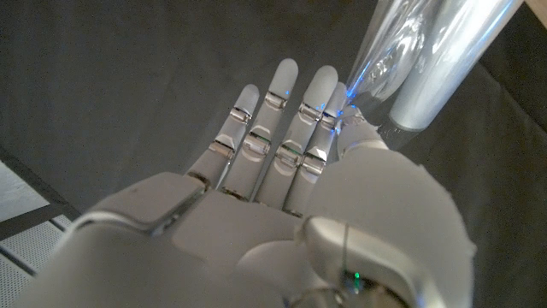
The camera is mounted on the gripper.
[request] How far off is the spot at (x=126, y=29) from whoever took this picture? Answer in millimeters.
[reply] Somewhere near 364 mm.
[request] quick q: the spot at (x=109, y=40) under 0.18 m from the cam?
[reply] Nope.
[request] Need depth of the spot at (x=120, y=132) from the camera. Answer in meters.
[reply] I'd say 0.398 m.
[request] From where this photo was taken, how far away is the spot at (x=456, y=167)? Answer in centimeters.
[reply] 36.4 cm or so.
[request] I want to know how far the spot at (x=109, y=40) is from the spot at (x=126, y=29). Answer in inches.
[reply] About 1.7 in, straight-line.
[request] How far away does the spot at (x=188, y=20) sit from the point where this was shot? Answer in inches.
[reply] Around 13.8 in.
